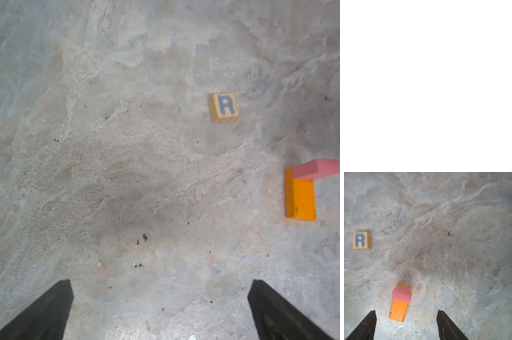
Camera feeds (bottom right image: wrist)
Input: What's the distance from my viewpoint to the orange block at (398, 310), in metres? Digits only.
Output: 0.158
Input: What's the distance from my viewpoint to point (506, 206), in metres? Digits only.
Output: 0.231
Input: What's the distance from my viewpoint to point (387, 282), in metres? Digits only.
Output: 0.173
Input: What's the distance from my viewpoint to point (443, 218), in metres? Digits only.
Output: 0.207
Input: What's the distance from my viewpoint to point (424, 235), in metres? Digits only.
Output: 0.197
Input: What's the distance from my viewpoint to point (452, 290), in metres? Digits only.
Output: 0.195
